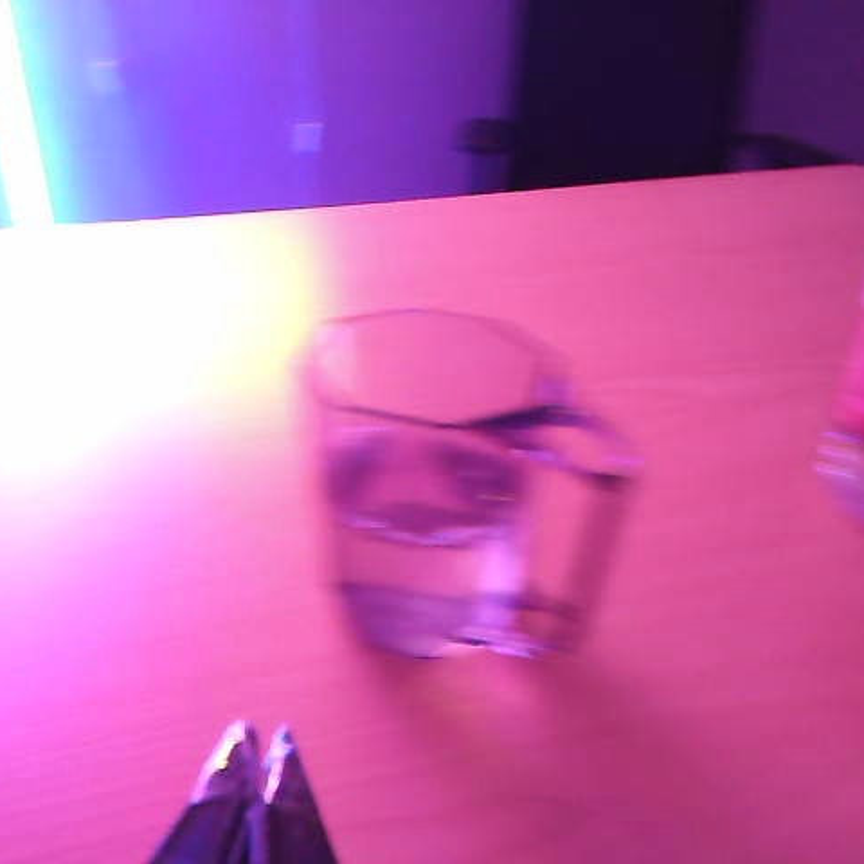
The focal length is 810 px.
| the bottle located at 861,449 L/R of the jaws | right |
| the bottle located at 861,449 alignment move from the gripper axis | right: 26.1 centimeters, then down: 12.3 centimeters |
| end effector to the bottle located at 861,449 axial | 28.8 centimeters |
